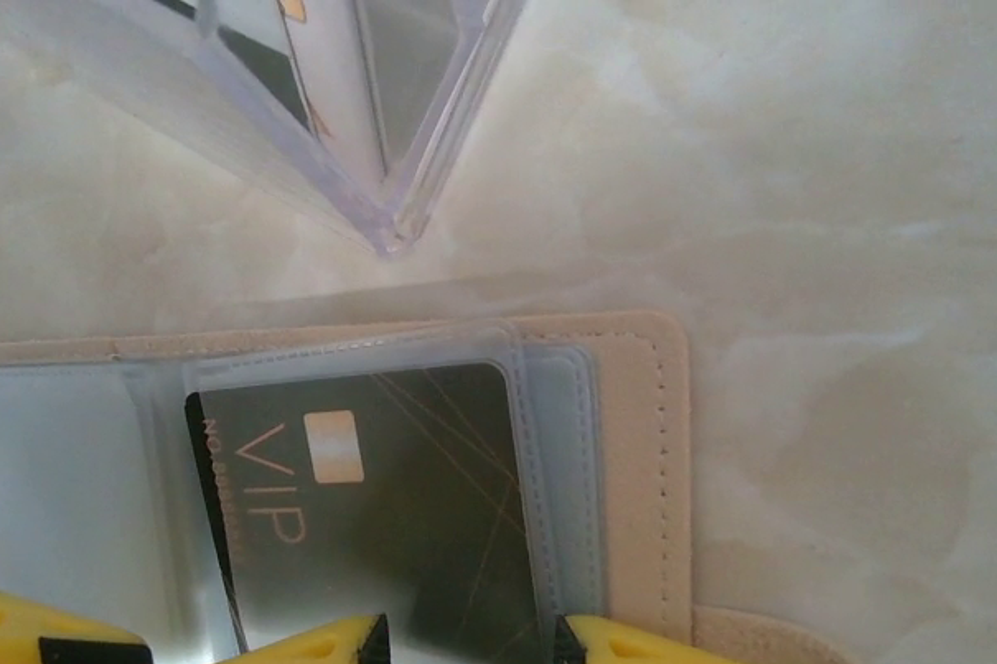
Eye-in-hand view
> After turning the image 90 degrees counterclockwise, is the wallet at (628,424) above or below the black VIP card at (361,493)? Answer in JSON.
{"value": "above"}
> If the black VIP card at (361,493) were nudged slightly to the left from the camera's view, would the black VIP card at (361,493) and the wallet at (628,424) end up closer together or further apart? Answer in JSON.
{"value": "further apart"}
